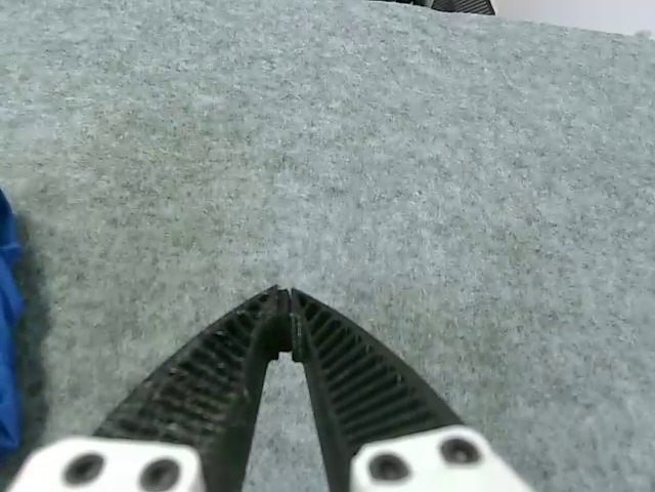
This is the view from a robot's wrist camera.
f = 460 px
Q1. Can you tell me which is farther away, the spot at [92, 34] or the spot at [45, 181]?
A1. It's the spot at [92, 34].

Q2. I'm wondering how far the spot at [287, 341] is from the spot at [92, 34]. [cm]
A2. They're about 23.6 centimetres apart.

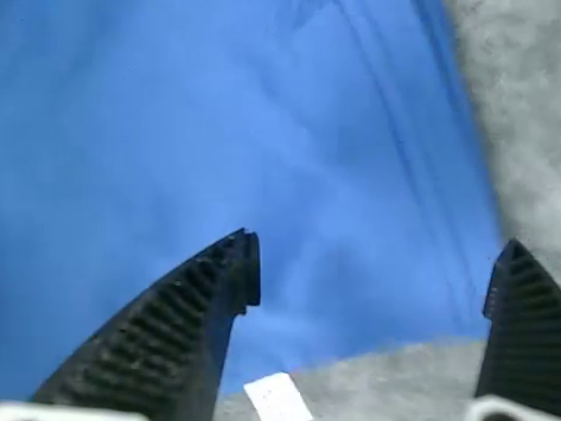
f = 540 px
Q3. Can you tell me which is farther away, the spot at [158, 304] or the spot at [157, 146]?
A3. It's the spot at [157, 146].

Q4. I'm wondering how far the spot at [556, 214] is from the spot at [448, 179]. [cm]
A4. They're about 3.3 centimetres apart.

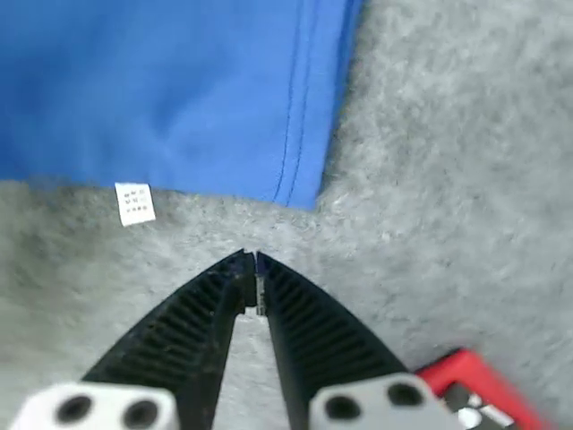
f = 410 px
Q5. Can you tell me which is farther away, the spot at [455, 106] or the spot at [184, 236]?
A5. It's the spot at [184, 236].

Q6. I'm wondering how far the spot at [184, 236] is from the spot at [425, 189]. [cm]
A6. They're about 11.7 centimetres apart.

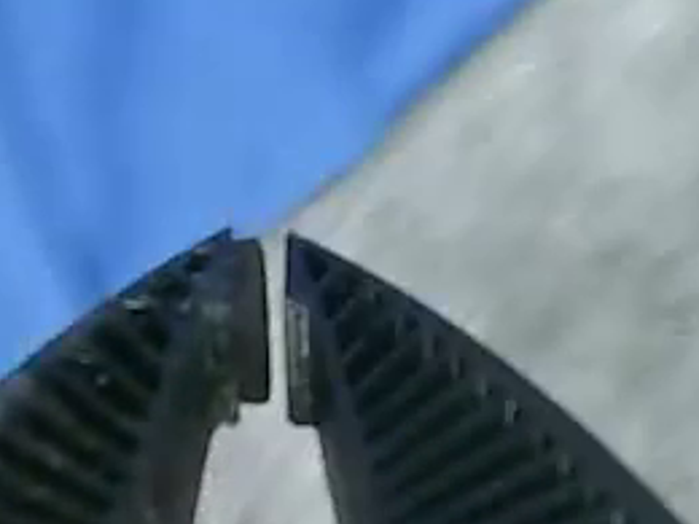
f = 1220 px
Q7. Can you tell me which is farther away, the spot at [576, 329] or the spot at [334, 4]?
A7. It's the spot at [576, 329].

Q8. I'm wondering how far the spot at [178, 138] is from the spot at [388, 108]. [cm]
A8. They're about 3.6 centimetres apart.

